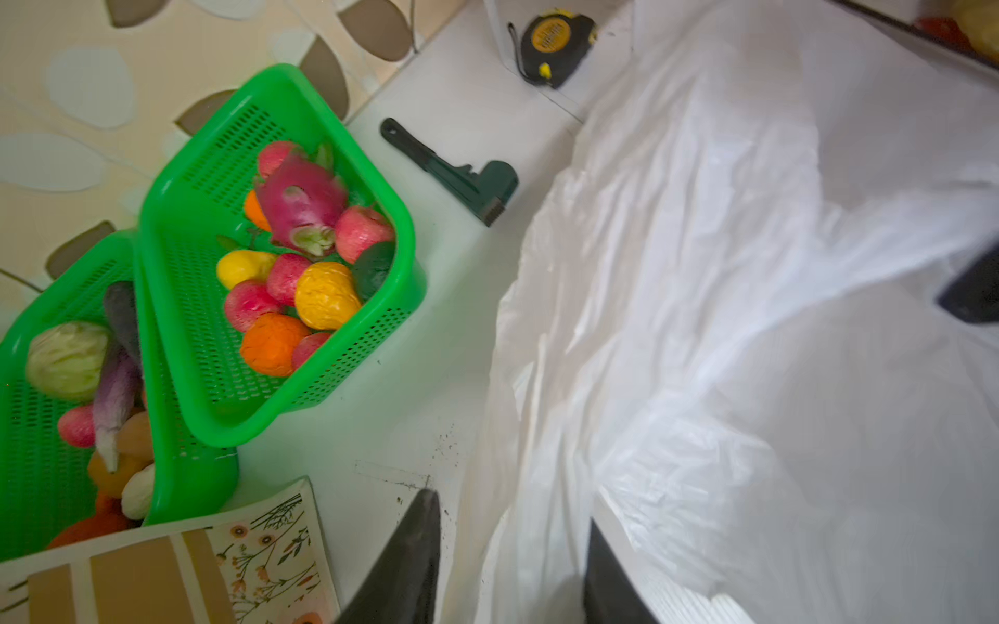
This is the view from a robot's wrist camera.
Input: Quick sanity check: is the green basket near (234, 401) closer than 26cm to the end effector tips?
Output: no
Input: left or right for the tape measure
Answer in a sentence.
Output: The side of the gripper that the tape measure is on is the right.
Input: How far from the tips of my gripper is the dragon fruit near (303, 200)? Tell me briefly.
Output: The dragon fruit near (303, 200) lies roughly 36.2cm from the fingertips.
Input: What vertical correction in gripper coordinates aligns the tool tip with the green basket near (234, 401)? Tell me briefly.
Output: Shift 13.8cm down.
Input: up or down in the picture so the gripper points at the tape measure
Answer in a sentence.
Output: To point right at the tape measure, the image-frame shift for the gripper is up.
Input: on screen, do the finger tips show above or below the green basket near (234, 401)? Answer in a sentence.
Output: The finger tips appear below the green basket near (234, 401) in the 2D image.
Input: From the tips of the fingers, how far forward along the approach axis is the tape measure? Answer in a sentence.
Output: The fingertips would come level with the tape measure after a forward move of 39.3cm.
